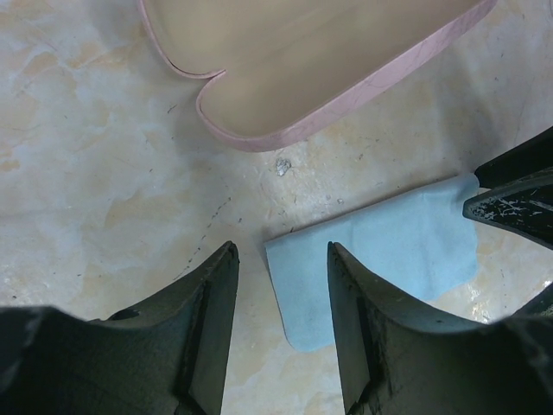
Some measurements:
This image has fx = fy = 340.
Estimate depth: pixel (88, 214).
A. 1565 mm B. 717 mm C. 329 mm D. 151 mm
D
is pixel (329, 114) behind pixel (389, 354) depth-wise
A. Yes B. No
A
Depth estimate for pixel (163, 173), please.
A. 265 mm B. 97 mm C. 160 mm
C
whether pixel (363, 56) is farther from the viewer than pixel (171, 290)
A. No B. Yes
B
